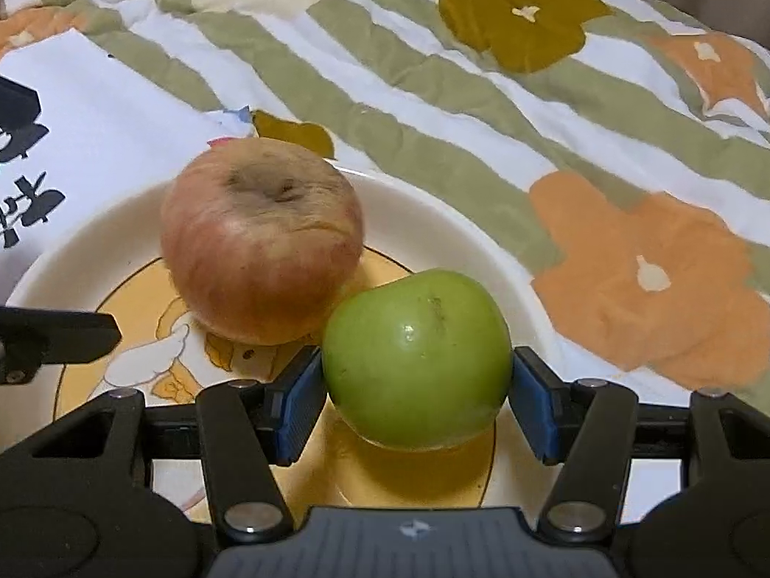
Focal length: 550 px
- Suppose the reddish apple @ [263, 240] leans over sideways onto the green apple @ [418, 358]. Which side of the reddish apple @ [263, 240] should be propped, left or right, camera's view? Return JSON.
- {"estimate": "right"}
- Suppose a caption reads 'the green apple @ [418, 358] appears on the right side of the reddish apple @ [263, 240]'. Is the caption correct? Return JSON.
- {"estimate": "yes"}
